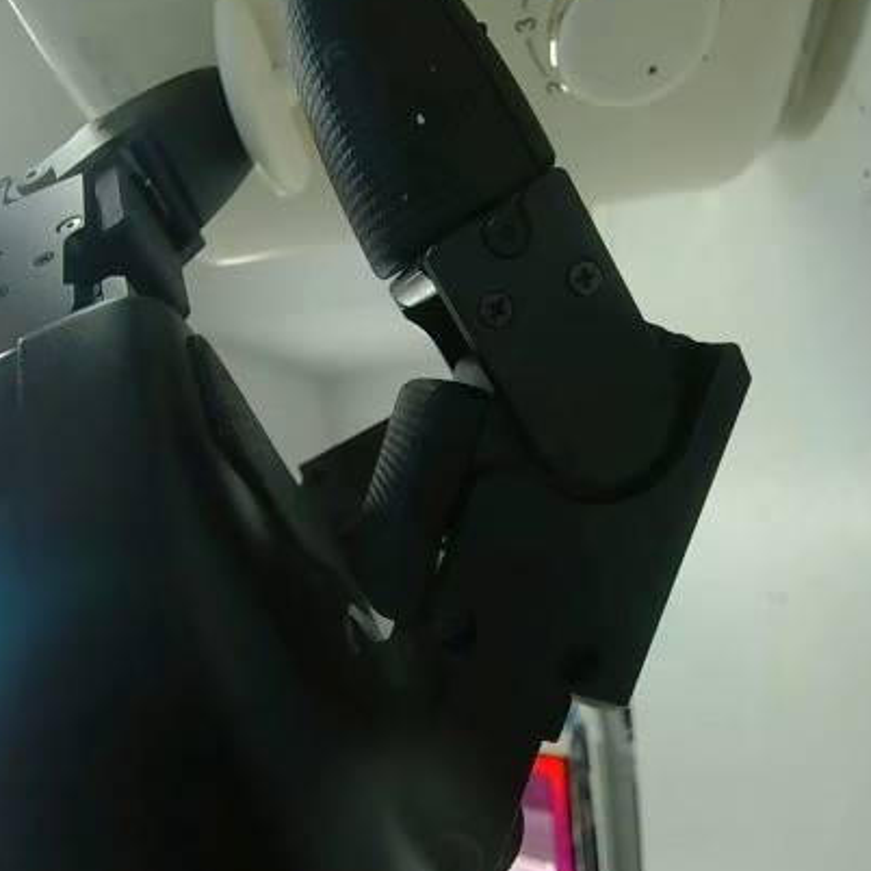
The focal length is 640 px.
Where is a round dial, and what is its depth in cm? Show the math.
Location: (644, 29)
Edge pixels: (549, 37), (713, 37)
Apparent size = 713 - 549 = 164 px
Physical size ~ 2.9 cm
Depth = focal length * physical size / apparent size = 640 * 2.9 / 164 = 11.3 cm
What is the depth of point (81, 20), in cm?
13.2
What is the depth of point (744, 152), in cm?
15.0
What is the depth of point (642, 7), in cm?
11.0
